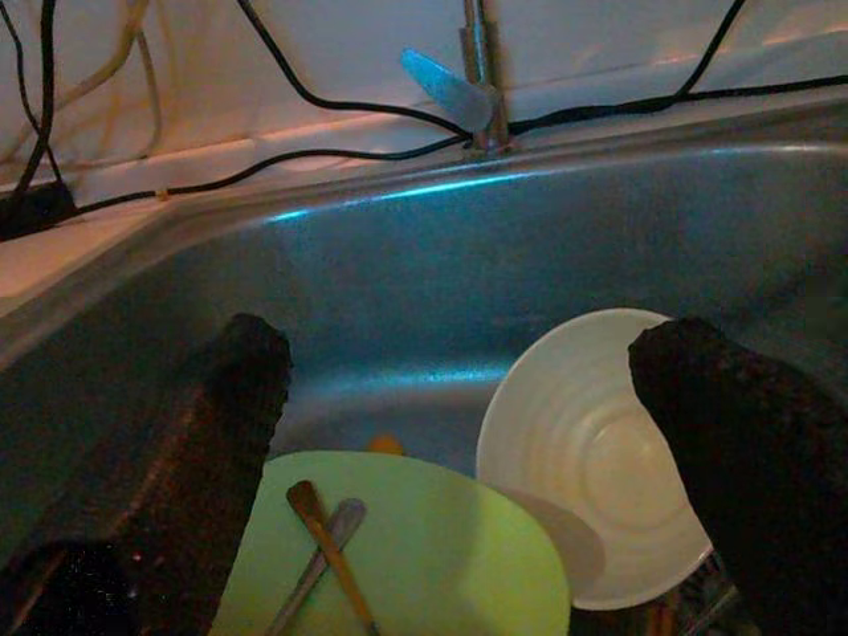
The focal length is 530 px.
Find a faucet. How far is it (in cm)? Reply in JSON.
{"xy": [472, 100], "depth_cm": 34.9}
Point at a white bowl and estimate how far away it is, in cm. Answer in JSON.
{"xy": [570, 444], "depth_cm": 32.2}
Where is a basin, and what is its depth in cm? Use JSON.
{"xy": [407, 281], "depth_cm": 39.9}
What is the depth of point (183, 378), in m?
0.074
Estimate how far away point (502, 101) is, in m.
0.371
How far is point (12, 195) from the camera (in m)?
0.457
